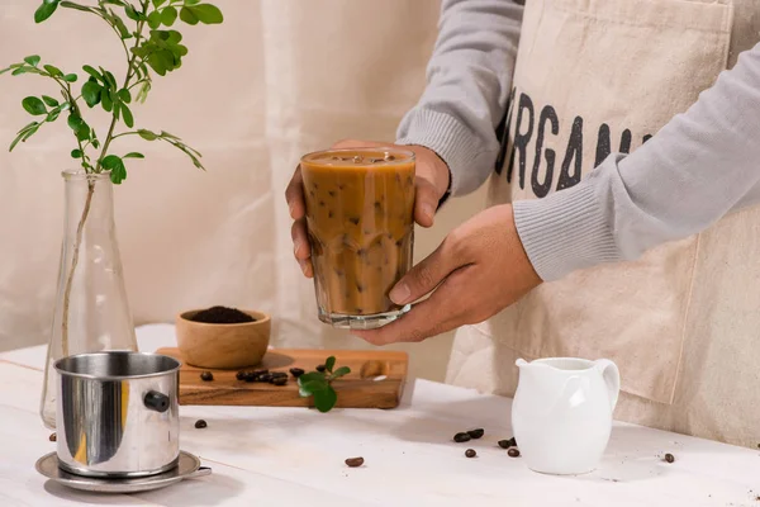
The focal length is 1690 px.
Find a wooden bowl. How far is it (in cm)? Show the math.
Position in the image: (223, 341)
Opposite edges: (177, 341), (269, 341)
Size in the image = 269 − 177 = 92 px
Actual size ≈ 7.7 cm
Distance from the camera = focal length × actual size ÷ size in the image = 1690 × 7.7 ÷ 92 = 141.4 cm
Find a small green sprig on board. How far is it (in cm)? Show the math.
Position in the image: (322, 384)
Opposite edges: (314, 406), (335, 358)
Size in the image = √((335 − 314)² + (406 − 358)²) = 52 px
Actual size ≈ 4.2 cm
Distance from the camera = focal length × actual size ÷ size in the image = 1690 × 4.2 ÷ 52 = 136.5 cm
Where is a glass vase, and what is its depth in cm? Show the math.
Position in the image: (86, 283)
Opposite edges: (53, 427), (96, 174)
Size in the image = √((96 − 53)² + (427 − 174)²) = 257 px
Actual size ≈ 19.6 cm
Distance from the camera = focal length × actual size ÷ size in the image = 1690 × 19.6 ÷ 257 = 128.9 cm
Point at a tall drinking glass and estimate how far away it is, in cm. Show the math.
Position in the image: (359, 231)
Opposite edges: (357, 328), (361, 148)
Size in the image = √((361 − 357)² + (328 − 148)²) = 180 px
Actual size ≈ 13.4 cm
Distance from the camera = focal length × actual size ÷ size in the image = 1690 × 13.4 ÷ 180 = 125.8 cm
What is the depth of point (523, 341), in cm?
146.5
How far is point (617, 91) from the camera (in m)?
1.360
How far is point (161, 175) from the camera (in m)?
1.704
